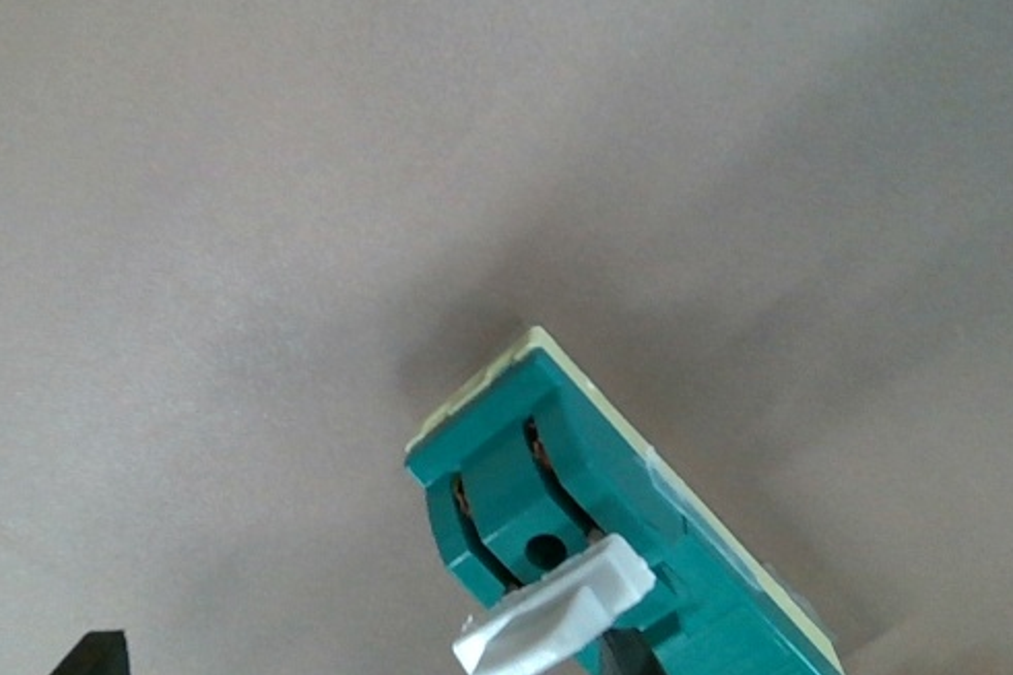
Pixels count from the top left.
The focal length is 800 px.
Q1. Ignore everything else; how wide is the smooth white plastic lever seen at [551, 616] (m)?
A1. About 0.015m across.

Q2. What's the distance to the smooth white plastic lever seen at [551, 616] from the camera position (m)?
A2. 0.155m, roughly.

